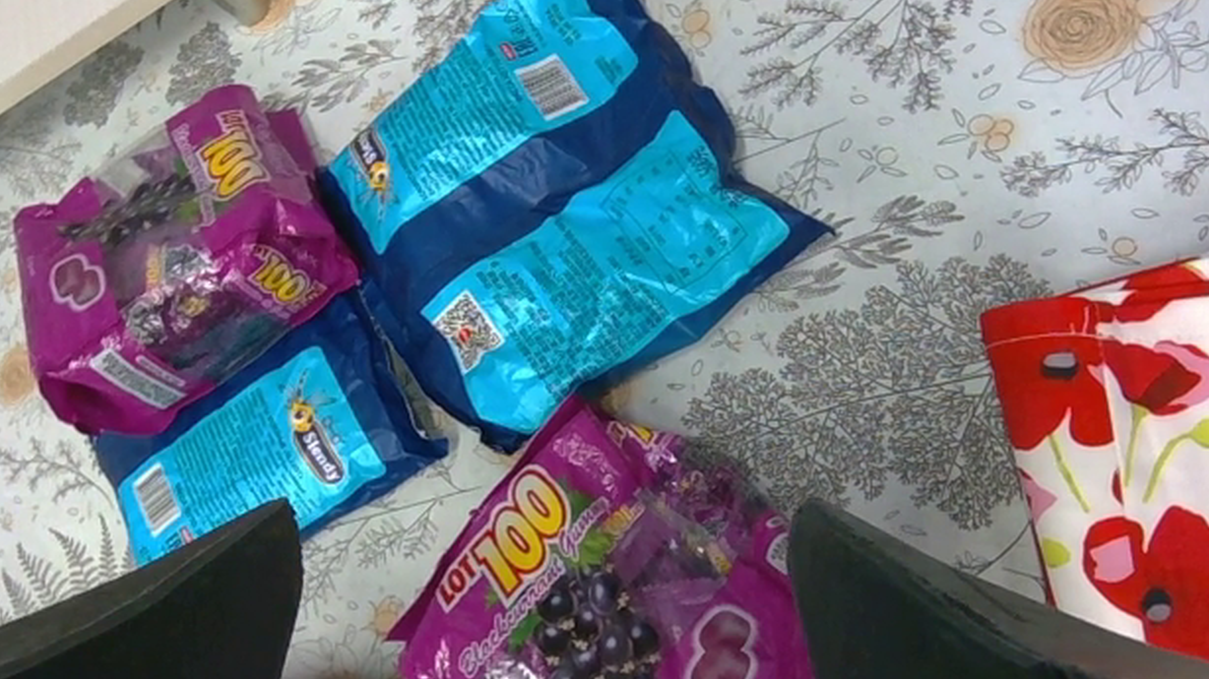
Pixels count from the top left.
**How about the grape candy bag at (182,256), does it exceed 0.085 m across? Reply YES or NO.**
YES

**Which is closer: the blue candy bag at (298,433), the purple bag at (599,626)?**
purple bag

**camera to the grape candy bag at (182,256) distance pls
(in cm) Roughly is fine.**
37

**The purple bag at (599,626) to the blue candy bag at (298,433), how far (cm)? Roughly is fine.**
18

